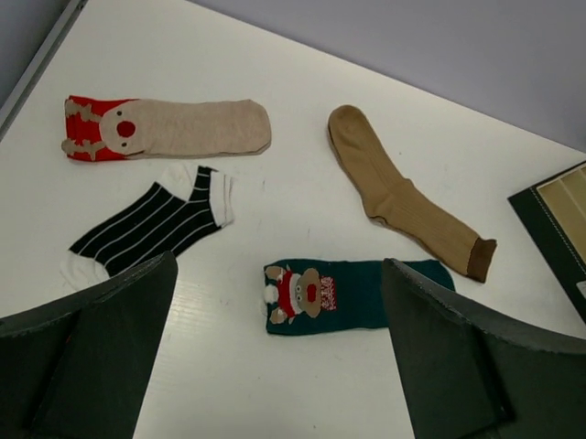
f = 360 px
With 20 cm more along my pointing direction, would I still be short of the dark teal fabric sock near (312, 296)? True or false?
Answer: false
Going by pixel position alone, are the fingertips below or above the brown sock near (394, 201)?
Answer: below
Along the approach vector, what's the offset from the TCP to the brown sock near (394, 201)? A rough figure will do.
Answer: around 26 cm
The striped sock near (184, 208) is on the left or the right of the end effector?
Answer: left
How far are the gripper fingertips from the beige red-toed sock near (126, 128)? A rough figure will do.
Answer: around 37 cm
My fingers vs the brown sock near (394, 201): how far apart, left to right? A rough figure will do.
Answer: 15 cm right
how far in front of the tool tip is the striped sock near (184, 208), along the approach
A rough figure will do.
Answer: around 20 cm
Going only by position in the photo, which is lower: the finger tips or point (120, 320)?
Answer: point (120, 320)
